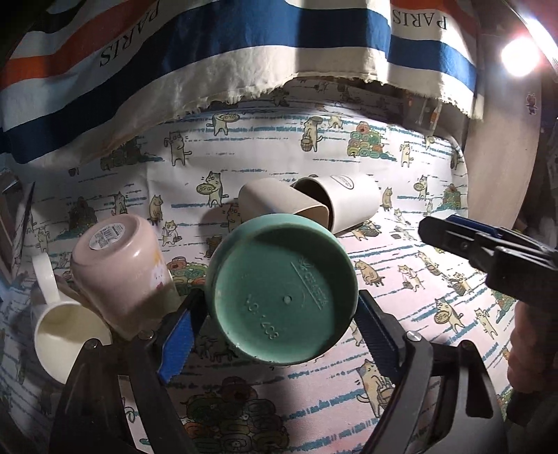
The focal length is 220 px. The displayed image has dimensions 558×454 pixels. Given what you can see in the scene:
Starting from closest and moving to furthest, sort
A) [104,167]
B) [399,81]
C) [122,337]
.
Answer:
[122,337] < [104,167] < [399,81]

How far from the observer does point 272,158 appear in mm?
294

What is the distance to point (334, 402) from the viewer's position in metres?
0.12

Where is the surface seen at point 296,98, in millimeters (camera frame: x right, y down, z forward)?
(35, -254, 347)

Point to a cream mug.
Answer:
(63, 328)

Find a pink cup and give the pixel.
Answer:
[122, 269]

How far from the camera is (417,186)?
1.158 feet

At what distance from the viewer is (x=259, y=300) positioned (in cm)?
9.5

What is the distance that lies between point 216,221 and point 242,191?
6.7 centimetres

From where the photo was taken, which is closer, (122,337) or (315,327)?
(315,327)

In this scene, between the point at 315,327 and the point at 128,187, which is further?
the point at 128,187

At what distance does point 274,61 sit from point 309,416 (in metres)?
0.30

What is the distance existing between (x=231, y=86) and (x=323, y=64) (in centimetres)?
14.1

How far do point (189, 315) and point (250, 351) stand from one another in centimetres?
3.4

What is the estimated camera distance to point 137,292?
0.396 feet

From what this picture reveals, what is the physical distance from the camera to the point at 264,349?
0.09 meters

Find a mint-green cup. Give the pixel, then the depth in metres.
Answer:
(283, 290), 0.096 metres

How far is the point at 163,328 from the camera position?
2.98 inches

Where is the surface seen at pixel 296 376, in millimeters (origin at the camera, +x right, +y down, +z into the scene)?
(14, 108, 136)

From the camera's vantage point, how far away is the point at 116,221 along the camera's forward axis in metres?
0.14
